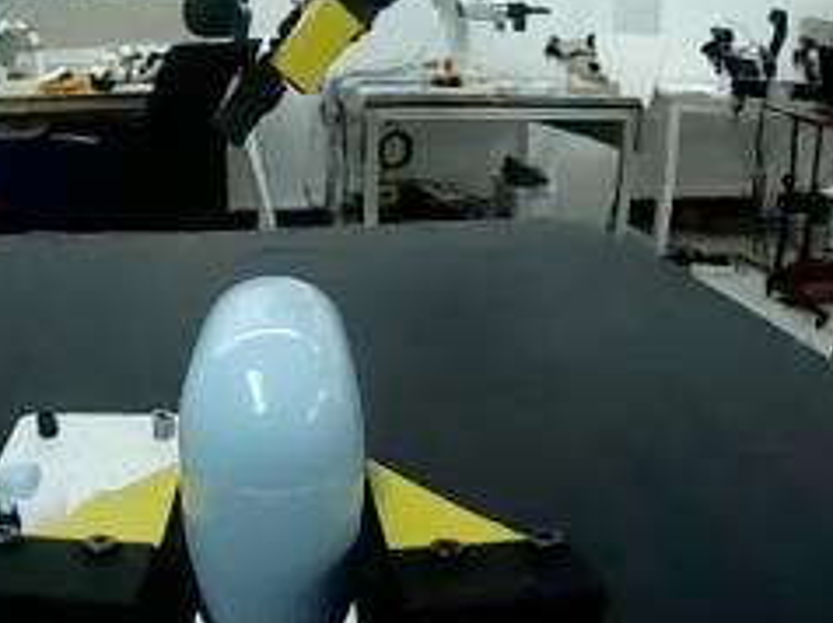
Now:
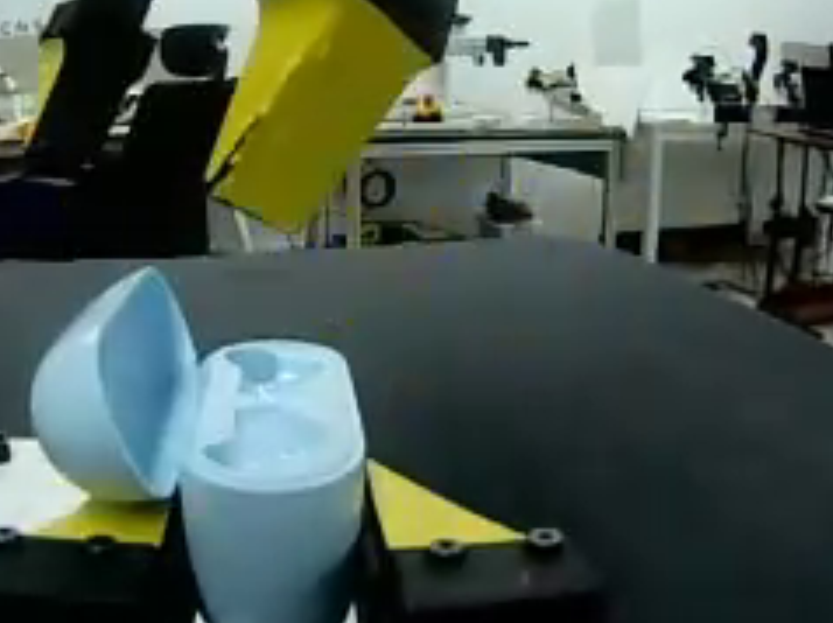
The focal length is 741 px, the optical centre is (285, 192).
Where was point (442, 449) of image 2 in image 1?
[447, 442]
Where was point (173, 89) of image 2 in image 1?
[196, 49]
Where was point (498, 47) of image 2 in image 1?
[519, 13]
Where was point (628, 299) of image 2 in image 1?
[627, 299]
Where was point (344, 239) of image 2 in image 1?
[361, 201]
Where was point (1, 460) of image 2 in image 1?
[49, 435]
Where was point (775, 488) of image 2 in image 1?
[733, 490]
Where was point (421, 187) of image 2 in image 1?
[439, 148]
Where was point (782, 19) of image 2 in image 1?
out of view
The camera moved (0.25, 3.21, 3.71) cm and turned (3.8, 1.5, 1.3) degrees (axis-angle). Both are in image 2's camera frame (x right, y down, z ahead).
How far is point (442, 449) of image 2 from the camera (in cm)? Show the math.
In image 1: (447, 442)
Lens distortion: too large to triangulate
Depth by eye ≈ 32.6 cm
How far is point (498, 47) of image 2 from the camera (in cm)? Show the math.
In image 1: (519, 13)
Lens distortion: too large to triangulate
Depth by eye ≈ 258.6 cm
